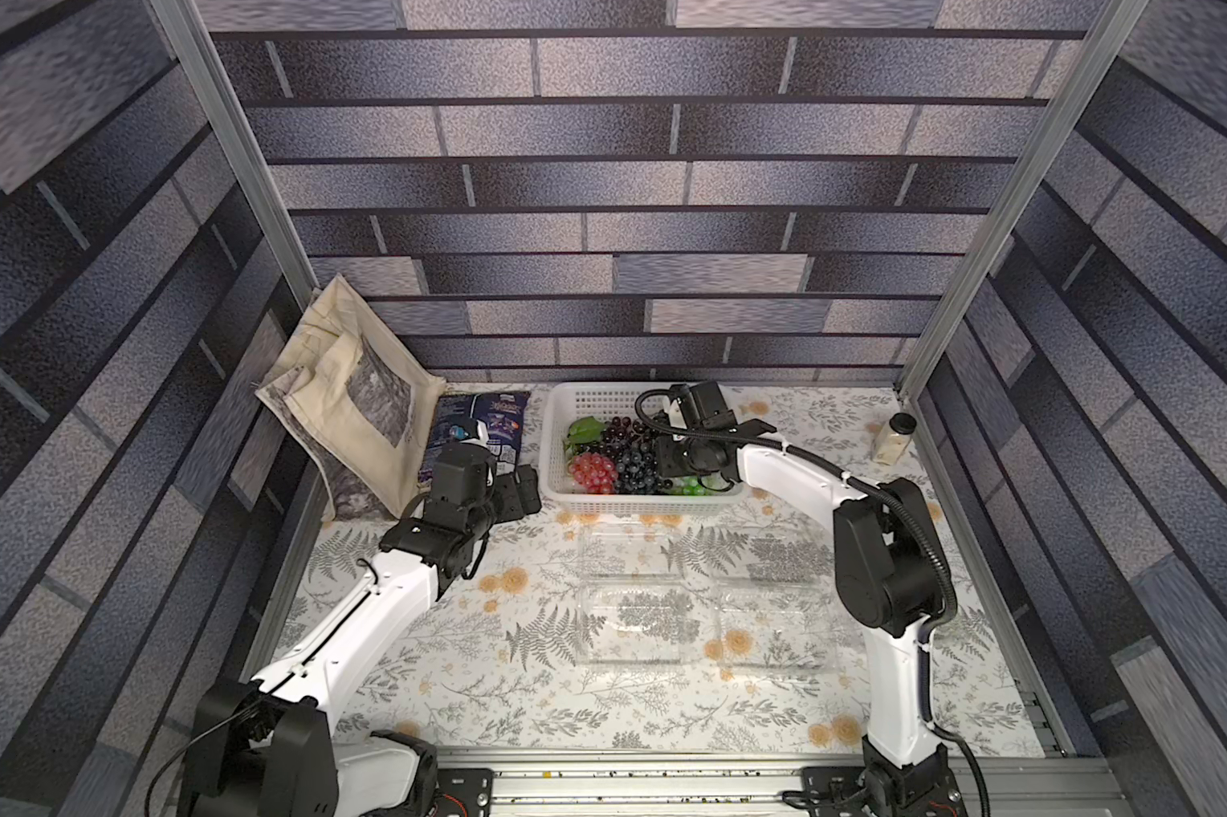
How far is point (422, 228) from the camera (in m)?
0.999
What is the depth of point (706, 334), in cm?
118.1
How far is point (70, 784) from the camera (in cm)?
61.4
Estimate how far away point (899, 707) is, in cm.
61.5
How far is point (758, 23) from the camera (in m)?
0.781
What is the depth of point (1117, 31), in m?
0.752
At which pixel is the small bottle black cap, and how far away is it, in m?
(896, 434), 1.043 m
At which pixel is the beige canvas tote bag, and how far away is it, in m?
(358, 405), 0.960 m
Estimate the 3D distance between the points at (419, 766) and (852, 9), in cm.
108.7
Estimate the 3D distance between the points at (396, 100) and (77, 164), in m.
0.398
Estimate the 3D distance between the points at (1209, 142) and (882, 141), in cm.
37.3
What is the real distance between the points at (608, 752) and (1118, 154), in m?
1.051
